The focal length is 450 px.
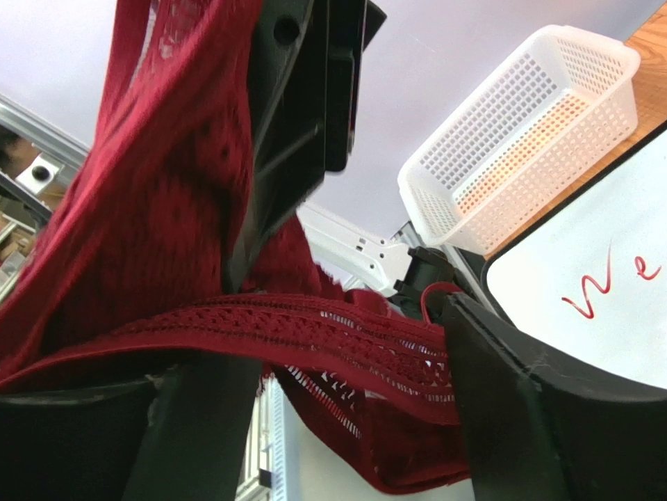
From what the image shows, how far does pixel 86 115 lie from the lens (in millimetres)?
701

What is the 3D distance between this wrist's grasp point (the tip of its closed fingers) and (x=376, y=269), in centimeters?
39.4

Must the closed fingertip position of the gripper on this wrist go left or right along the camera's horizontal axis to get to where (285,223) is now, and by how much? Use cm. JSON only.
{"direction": "left", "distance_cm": 2.4}

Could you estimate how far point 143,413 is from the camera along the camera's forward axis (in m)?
0.07

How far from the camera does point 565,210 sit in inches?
13.70

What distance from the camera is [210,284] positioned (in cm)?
12.8

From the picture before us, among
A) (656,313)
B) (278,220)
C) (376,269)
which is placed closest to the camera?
(278,220)

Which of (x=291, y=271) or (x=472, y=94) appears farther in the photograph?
(x=472, y=94)

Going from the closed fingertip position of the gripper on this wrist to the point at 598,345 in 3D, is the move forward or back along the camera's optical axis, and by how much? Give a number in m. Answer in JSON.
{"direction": "forward", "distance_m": 0.180}

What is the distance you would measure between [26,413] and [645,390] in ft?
0.26

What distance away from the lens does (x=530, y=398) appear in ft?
0.23

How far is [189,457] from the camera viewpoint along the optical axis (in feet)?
0.28

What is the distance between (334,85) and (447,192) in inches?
26.91

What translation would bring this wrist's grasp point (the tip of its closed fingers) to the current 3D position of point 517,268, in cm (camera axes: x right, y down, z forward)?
(14.8, -0.1, 21.8)

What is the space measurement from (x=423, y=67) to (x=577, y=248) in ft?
1.66

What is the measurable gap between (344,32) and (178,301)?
11.8 centimetres

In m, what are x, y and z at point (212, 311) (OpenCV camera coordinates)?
(-0.029, 0.015, 0.112)

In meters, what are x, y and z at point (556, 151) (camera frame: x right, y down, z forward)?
(0.284, -0.126, 0.554)

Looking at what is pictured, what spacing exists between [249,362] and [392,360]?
0.04 metres

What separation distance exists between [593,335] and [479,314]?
0.28 meters

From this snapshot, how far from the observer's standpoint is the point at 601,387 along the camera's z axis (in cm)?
6.7

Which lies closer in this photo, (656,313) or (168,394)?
(168,394)

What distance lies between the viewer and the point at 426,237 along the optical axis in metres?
0.64

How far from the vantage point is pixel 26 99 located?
0.68m

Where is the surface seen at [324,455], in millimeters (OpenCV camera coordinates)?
(-14, 339, 743)

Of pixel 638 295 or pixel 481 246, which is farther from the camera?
pixel 481 246

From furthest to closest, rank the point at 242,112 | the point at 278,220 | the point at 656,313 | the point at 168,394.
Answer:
the point at 656,313 > the point at 278,220 > the point at 242,112 > the point at 168,394
